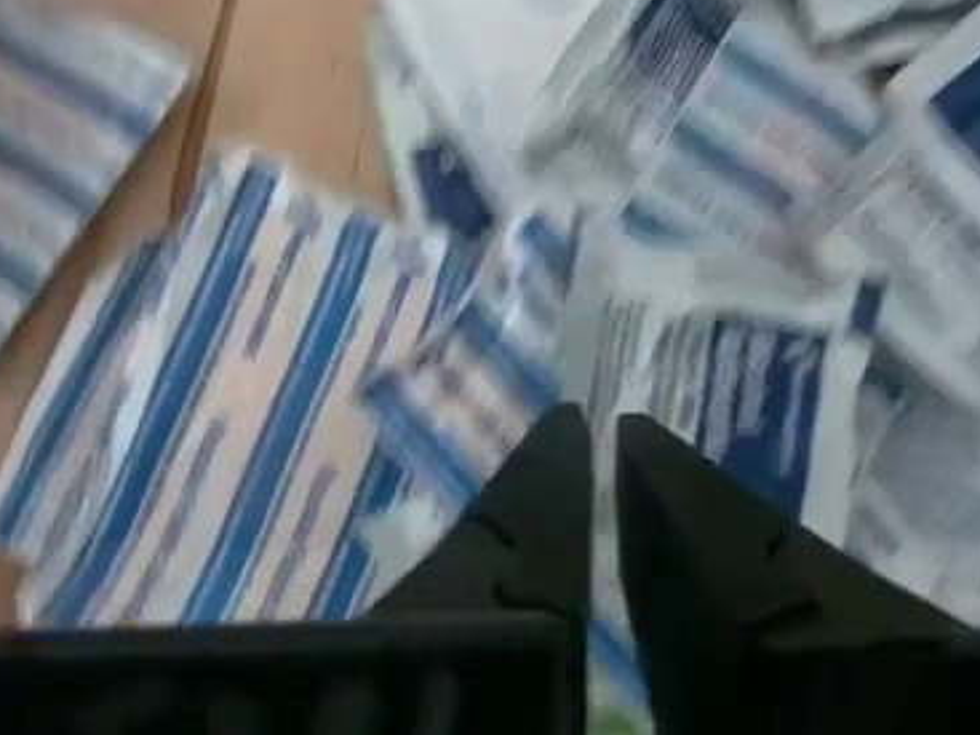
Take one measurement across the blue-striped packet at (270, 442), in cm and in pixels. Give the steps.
Physical span ≈ 4.8 cm
Edges: (127, 379), (396, 497)
Span in the image = √((396 - 127)² + (497 - 379)²) = 294 px
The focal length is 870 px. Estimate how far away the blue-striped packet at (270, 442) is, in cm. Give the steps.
Distance from the camera = focal length · physical span / span in the image = 870 · 4.8 / 294 = 14.2 cm
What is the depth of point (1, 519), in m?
0.136
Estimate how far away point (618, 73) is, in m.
0.144
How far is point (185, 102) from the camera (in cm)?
15.0
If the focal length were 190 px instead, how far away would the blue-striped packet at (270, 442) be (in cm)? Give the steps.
Distance from the camera = focal length · physical span / span in the image = 190 · 4.8 / 294 = 3.1 cm
